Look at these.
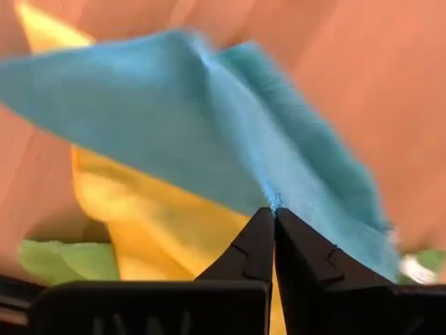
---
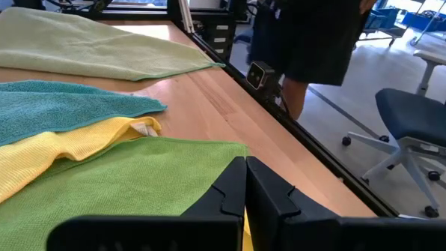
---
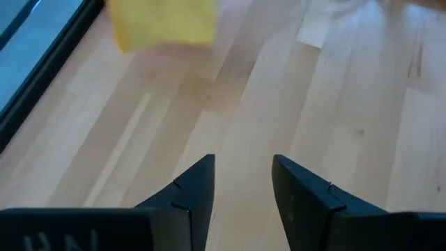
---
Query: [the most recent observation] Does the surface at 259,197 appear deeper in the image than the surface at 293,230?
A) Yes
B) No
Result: A
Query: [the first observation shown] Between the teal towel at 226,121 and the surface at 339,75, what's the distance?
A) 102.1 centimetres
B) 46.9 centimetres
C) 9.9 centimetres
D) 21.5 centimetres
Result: C
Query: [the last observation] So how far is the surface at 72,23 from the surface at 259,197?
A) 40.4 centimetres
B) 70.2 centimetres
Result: A
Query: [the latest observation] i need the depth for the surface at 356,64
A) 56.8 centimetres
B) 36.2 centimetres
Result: B
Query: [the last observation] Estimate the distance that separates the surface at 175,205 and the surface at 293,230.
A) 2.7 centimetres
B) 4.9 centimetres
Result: B
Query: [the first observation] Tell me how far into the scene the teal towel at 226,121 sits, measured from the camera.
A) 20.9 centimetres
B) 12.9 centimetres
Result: A
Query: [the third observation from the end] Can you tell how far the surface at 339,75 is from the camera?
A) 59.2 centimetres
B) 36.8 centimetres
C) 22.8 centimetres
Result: C
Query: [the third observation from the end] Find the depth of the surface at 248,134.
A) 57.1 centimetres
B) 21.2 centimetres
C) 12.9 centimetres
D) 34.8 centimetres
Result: B
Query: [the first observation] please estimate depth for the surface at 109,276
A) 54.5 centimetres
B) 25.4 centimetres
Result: B
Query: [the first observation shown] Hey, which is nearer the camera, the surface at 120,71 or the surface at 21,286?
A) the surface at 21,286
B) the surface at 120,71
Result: B
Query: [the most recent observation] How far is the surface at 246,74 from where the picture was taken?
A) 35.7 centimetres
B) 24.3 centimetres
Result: A
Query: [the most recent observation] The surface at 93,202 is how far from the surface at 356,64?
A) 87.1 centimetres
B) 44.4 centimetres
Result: B
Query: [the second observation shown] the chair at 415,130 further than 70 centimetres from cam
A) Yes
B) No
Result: A
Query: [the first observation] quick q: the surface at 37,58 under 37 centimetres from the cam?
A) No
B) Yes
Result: B
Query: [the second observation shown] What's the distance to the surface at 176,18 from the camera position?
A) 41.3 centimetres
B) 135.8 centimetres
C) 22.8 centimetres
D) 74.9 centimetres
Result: D
